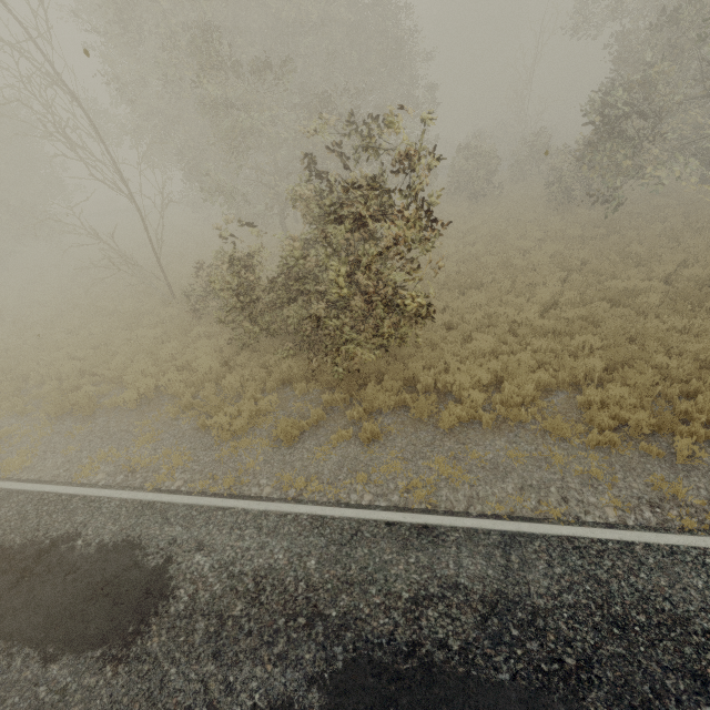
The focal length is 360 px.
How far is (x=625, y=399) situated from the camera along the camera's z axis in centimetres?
746

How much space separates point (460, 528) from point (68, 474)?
8490 mm

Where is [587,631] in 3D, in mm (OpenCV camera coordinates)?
(2862, 3408, 4371)

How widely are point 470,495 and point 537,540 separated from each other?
1.21 m

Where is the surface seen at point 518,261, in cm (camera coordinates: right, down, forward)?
(632, -362, 1371)

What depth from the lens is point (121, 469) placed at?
7930mm

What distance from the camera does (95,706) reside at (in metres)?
4.37

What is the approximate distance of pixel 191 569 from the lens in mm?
5656

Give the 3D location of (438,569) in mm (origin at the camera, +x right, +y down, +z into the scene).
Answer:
(1226, 3142, 5195)

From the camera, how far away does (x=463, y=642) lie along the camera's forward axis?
4.43m

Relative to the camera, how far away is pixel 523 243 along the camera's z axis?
1557 centimetres

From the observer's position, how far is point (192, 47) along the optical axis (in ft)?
39.2

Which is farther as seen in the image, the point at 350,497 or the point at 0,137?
the point at 0,137

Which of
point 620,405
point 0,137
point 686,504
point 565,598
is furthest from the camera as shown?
point 0,137

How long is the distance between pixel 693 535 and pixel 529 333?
5.96 metres

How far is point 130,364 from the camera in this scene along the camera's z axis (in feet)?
37.2

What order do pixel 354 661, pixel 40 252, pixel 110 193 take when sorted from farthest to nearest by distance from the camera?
1. pixel 110 193
2. pixel 40 252
3. pixel 354 661

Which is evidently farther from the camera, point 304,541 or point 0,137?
point 0,137

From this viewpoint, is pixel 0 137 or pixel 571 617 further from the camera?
pixel 0 137

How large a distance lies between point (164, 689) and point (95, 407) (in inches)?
311

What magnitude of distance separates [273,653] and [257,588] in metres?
0.89
